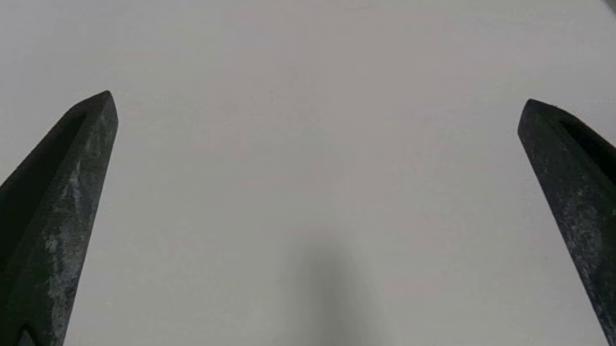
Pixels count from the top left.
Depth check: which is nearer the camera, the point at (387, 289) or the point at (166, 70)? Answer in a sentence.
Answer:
The point at (387, 289) is nearer the lens.
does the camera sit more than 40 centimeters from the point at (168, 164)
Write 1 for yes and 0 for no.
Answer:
0
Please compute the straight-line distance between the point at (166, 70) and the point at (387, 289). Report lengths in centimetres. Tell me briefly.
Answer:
Close to 15.7 centimeters.
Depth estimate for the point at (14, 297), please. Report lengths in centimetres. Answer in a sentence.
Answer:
It's roughly 7.0 centimeters from the lens.
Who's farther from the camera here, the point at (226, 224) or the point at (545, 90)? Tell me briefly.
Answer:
the point at (545, 90)
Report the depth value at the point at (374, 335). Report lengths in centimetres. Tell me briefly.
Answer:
Close to 18.4 centimeters.
